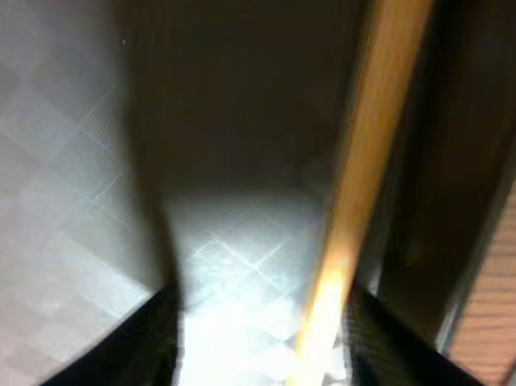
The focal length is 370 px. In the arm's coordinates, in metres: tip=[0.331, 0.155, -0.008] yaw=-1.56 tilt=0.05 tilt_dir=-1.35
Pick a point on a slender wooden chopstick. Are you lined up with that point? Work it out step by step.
Slender wooden chopstick: at (364, 169)
Going straight down, the gripper lands at: (253, 302)
Error right in the picture ≈ 0.022 m
Error up in the picture ≈ 0.041 m
Picture right, in the arm's axes = (cos(yaw), sin(yaw)) = (cos(-1.56), sin(-1.56)) = (0.011, -1.000)
Picture up, in the arm's axes = (-sin(yaw), cos(yaw)) = (1.000, 0.011)
Move = error right × picture right + error up × picture up = 0.022 × (0.011, -1.000) + 0.041 × (1.000, 0.011) = (0.041, -0.022) m
New position = tip + move = (0.331, 0.155) + (0.041, -0.022) = (0.372, 0.133) m
Distance to move = √(0.041² + (-0.022)²) = 0.047 m
Lined up (within 0.02 m)? 0.047 ≥ 0.02, so no
